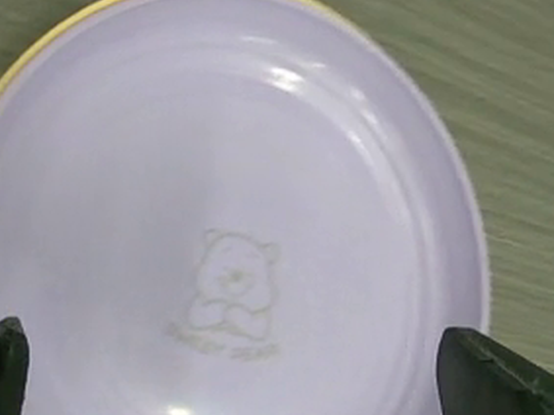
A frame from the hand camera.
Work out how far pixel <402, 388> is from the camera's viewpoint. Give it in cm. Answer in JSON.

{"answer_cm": 29.6}

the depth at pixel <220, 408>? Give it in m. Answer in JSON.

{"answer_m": 0.269}

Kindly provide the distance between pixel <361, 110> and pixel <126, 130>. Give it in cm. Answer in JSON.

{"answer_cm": 8.9}

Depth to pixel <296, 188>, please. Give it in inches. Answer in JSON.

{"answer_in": 11.2}

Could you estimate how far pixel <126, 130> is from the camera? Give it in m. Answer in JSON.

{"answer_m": 0.256}

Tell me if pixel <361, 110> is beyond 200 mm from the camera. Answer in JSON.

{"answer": true}

